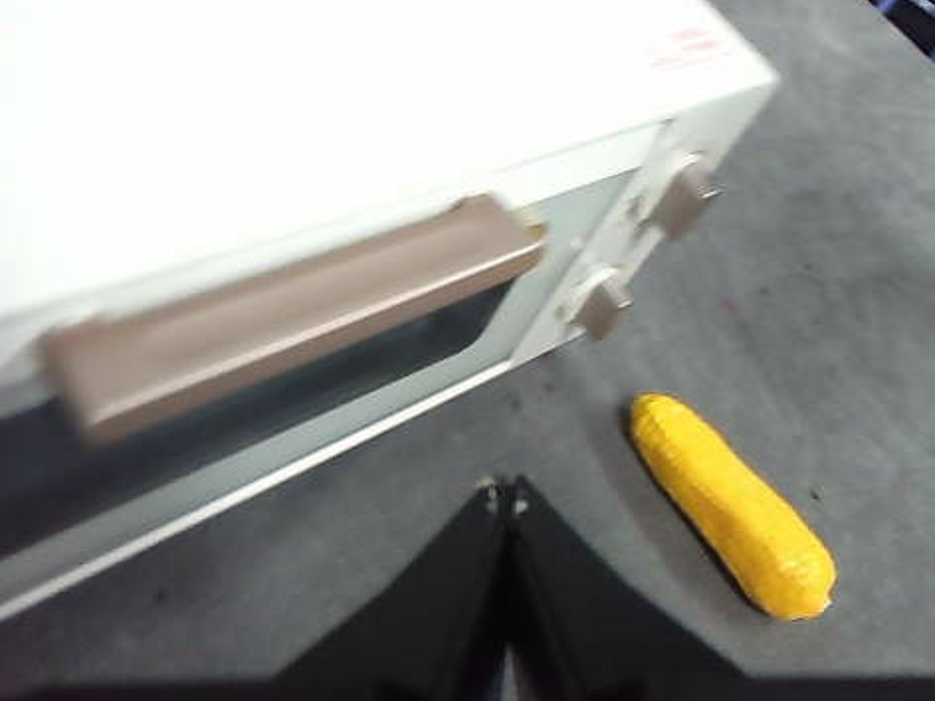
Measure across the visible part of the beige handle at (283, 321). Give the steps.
True size ≈ 13.5 cm
Edges: (60, 393), (539, 240)
Apparent size = √((539 − 60)² + (393 − 240)²) = 503 px
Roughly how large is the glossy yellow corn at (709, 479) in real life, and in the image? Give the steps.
True size ≈ 13.5 cm
Edges: (641, 397), (820, 611)
Apparent size = √((820 − 641)² + (611 − 397)²) = 279 px
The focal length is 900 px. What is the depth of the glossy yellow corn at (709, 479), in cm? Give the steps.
Distance = focal length × true size ÷ apparent size = 900 × 13.5 ÷ 279 = 43.5 cm
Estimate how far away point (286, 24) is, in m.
0.27
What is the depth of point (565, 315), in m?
0.43
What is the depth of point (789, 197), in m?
0.68
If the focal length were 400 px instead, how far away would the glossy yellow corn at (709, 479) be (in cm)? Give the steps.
Distance = focal length × true size ÷ apparent size = 400 × 13.5 ÷ 279 = 19.4 cm
